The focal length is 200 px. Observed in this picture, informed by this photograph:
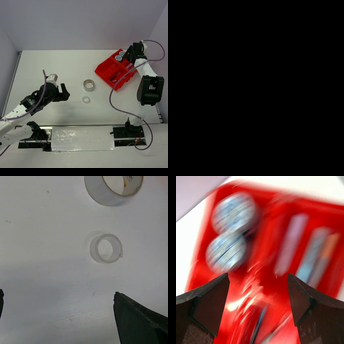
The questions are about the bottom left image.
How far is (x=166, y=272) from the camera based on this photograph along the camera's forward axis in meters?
0.421

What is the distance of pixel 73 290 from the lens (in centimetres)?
32.4

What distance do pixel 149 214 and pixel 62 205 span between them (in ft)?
0.585

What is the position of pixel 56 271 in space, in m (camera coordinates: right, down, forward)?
(-0.043, 0.018, 0.312)

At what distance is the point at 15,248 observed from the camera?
285mm

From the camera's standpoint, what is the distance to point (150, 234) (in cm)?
40.5

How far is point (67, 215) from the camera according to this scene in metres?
0.325

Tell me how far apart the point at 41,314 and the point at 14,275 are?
7.1cm

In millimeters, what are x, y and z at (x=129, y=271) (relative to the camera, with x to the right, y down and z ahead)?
(82, 21, 378)

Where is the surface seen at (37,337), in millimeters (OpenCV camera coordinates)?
(-69, 116, 294)

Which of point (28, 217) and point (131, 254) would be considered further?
point (131, 254)

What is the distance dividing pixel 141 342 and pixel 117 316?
0.042 metres

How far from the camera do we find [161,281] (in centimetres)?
41.3

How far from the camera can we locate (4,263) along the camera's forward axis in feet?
0.909

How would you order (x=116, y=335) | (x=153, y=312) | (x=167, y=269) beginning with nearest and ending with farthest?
(x=153, y=312)
(x=116, y=335)
(x=167, y=269)

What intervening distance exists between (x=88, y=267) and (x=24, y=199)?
0.145 metres

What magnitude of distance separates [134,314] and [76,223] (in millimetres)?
245

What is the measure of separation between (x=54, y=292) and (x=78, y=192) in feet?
0.542

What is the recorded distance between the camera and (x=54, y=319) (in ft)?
1.008

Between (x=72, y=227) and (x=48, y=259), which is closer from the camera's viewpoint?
(x=48, y=259)

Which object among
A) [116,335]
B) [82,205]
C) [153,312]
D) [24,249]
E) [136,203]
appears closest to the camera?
[153,312]

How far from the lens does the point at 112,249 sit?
34.6 centimetres

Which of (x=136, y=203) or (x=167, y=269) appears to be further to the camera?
(x=167, y=269)
